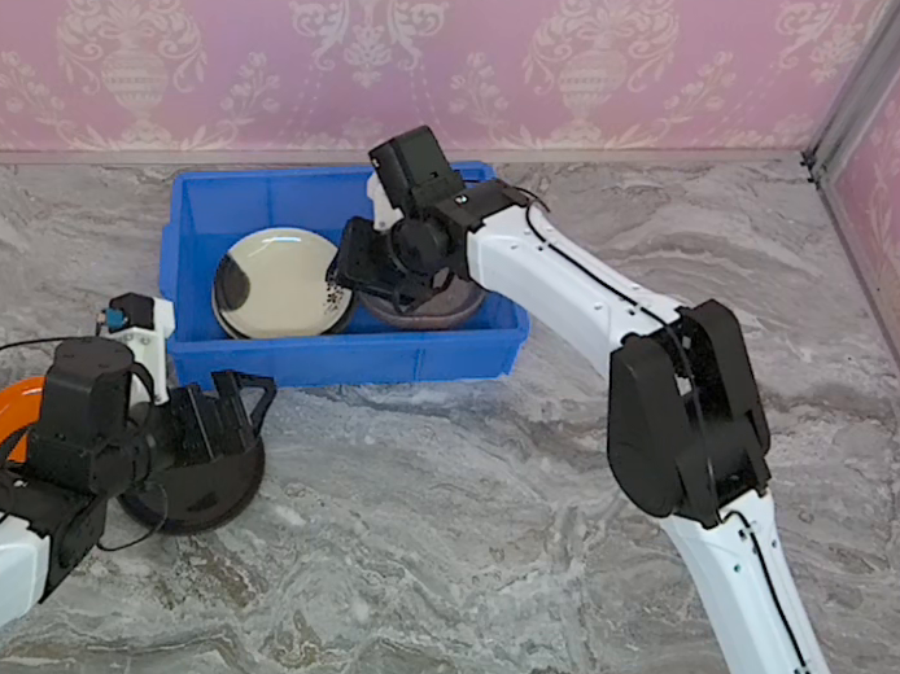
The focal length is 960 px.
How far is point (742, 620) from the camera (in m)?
0.65
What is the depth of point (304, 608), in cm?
87.7
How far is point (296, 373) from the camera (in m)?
1.03
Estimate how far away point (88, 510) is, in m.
0.65
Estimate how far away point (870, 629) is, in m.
0.86
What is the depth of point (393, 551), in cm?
91.2
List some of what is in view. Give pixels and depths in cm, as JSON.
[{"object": "black round plate", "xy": [178, 502], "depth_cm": 91.9}]
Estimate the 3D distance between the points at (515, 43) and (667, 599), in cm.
62.4
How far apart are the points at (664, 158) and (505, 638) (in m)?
0.68
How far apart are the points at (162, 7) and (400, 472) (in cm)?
57.9
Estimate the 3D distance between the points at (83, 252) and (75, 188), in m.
0.10
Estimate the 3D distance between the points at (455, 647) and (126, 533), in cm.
32.2
